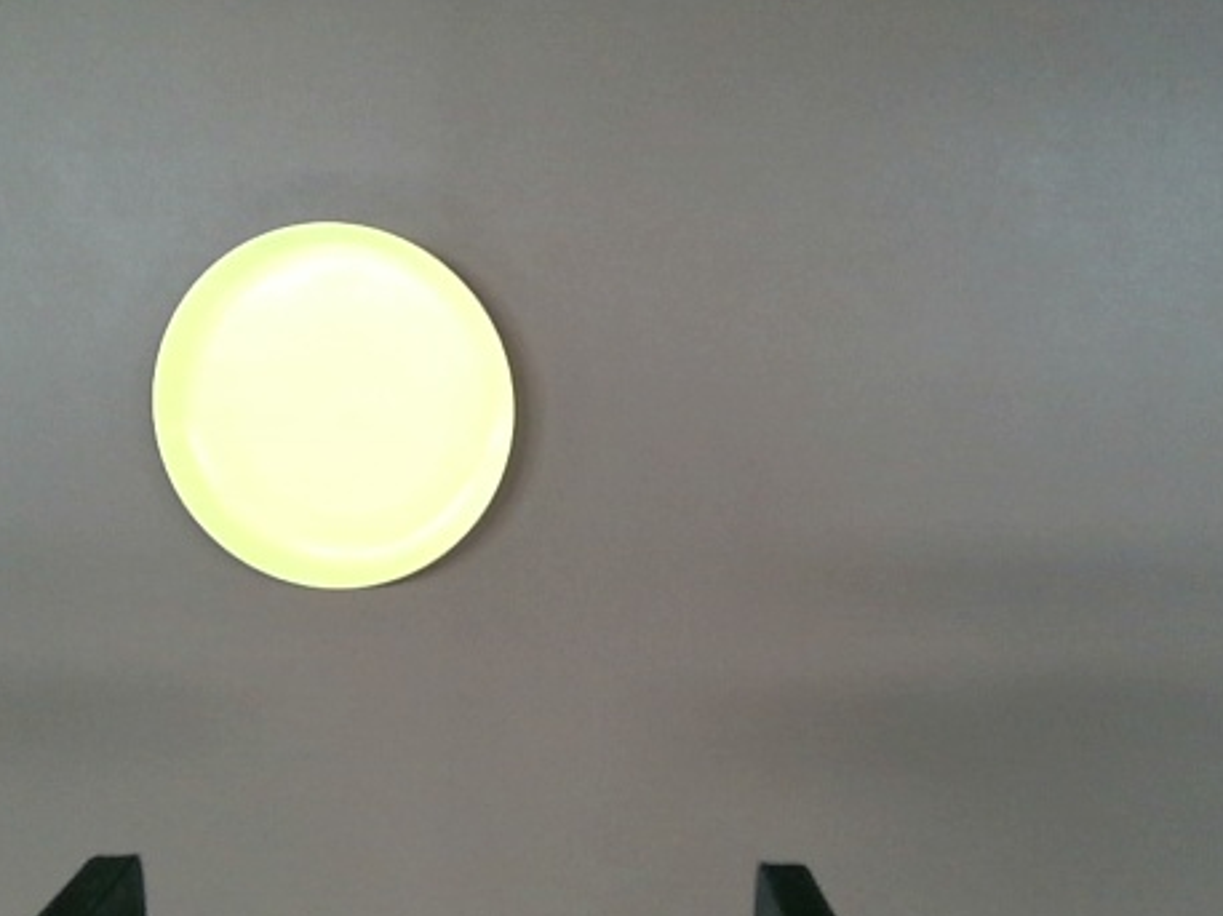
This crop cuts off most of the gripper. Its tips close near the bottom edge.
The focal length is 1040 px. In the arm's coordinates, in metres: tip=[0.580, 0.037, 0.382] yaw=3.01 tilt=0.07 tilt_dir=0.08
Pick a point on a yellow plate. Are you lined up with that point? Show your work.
Yellow plate: at (337, 409)
Going straight down, the gripper lands at: (551, 527)
Offset right in the image ≈ -0.110 m
Offset up in the image ≈ 0.062 m
Image right, in the arm's axes = (cos(yaw), sin(yaw)) = (cos(3.01), sin(3.01)) = (-0.991, 0.131)
Image up, in the arm's axes = (-sin(yaw), cos(yaw)) = (-0.131, -0.991)
Move = offset right × image right + offset up × image up = -0.110 × (-0.991, 0.131) + 0.062 × (-0.131, -0.991) = (0.101, -0.076) m
Target = tip + move = (0.580, 0.037) + (0.101, -0.076) = (0.681, -0.039) m
Distance to move = √(0.101² + (-0.076)²) = 0.126 m
Lined up (within 0.02 m)? 0.126 ≥ 0.02, so no
